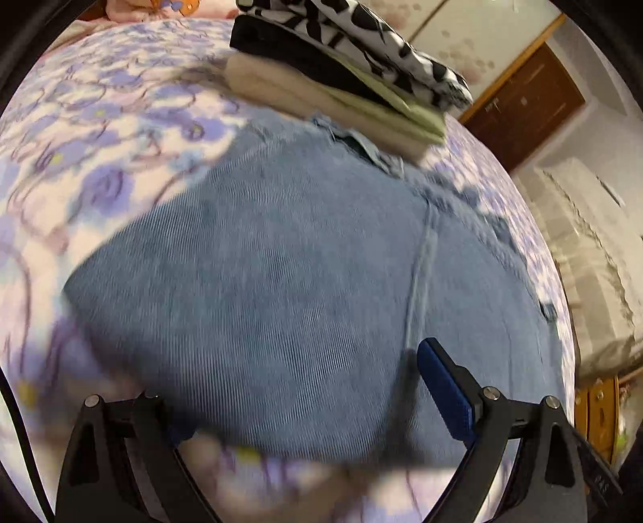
- Which is the more distant of the point at (218, 465) and the point at (486, 181)? Tell me briefly.
- The point at (486, 181), by depth.
- From the camera, how far is the point at (372, 139) in cm? Tell me briefly.
- 23.5 cm or so.
- what depth is the point at (480, 398) at
Measure in cm. Tell me briefly.
- Maybe 6.8 cm.
- What's the depth to the point at (442, 210) in cm? Answer in a sentence.
- The depth is 21.2 cm.
- In this picture, how far from the camera is the point at (300, 394) in cm? Tell me briefly.
- 9.6 cm.
- What's the straight distance from the point at (261, 78) over to the point at (372, 139) in cm? Answer in a sentence.
- I'd say 14.1 cm.
